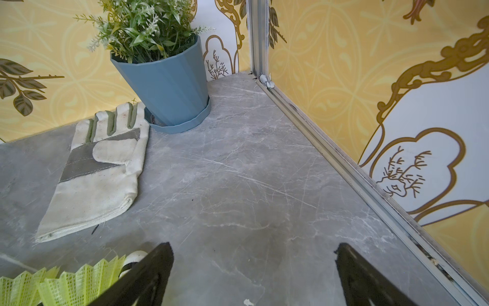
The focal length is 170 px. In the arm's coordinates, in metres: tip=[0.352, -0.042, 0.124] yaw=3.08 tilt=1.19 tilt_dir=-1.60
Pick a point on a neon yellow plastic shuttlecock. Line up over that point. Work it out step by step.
Neon yellow plastic shuttlecock: at (77, 288)
Spot straight below the gripper: (258, 284)
Offset right in the image ≈ -0.167 m
Offset up in the image ≈ -0.008 m
Image right, in the arm's axes = (cos(yaw), sin(yaw)) = (cos(3.08), sin(3.08)) = (-0.998, 0.062)
Image up, in the arm's axes = (-sin(yaw), cos(yaw)) = (-0.062, -0.998)
Move = offset right · image right + offset up · image up = -0.167 · (-0.998, 0.062) + (-0.008) · (-0.062, -0.998) = (0.167, -0.002) m
Target = tip + move = (0.352, -0.042) + (0.167, -0.002) = (0.519, -0.044) m
Distance to move = √(0.167² + (-0.002)²) = 0.167 m
Lined up before moving (within 0.02 m)? 0.167 ≥ 0.02, so no
